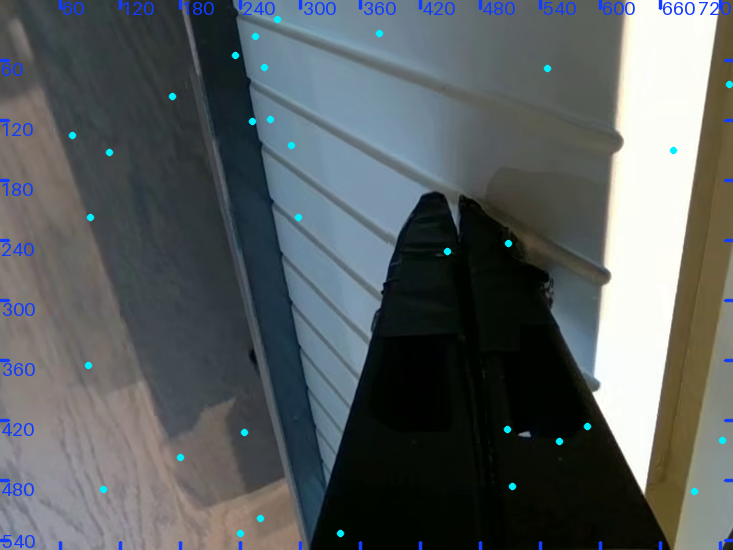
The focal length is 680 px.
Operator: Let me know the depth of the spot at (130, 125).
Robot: 18.1 inches from the camera.
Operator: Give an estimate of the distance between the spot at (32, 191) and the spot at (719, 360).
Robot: Around 16.8 inches, point to point.
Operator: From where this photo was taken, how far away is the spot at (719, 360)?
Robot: About 6.1 inches.
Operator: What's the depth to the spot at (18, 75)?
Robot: 16.4 inches, roughly.
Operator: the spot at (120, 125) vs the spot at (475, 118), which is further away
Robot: The spot at (120, 125).
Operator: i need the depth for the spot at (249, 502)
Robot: The spot at (249, 502) sits about 26.0 inches away.
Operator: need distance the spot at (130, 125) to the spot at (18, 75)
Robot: 2.8 inches
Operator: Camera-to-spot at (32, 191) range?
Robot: Around 17.7 inches.
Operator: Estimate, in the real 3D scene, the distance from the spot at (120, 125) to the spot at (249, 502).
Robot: My estimate is 15.1 inches.
